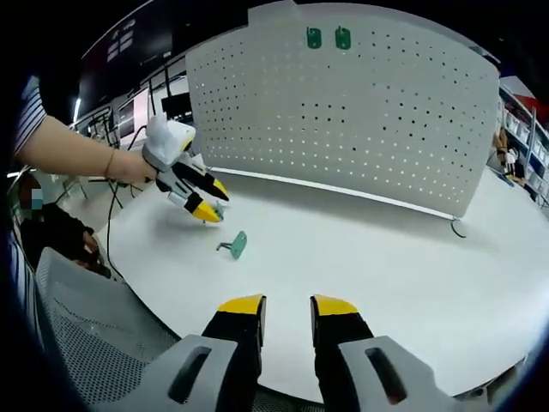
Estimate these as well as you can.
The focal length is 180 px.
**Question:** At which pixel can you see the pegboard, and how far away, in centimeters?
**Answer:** 360,112, 26.3 cm

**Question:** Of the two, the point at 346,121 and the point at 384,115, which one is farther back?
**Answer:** the point at 346,121

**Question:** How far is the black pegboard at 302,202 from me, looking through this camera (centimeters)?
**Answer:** I don't see a black pegboard.

